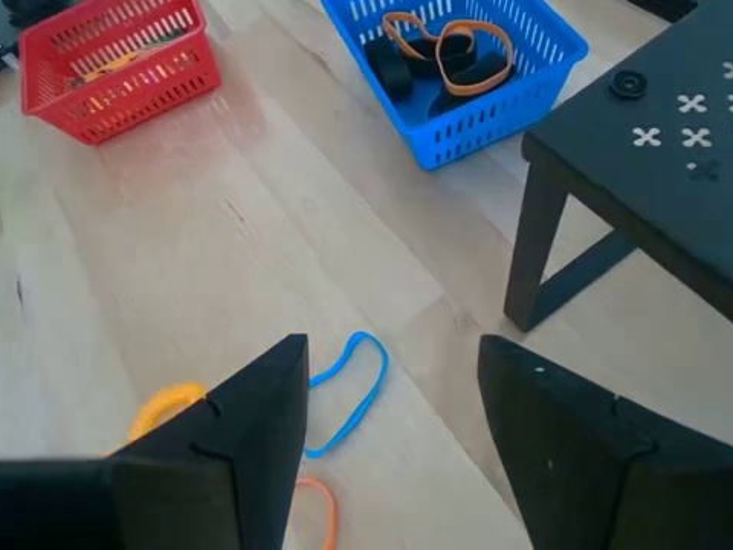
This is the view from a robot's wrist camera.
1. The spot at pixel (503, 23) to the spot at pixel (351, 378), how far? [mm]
Roughly 255 millimetres in a straight line.
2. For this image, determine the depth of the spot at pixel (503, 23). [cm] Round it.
33 centimetres from the camera.
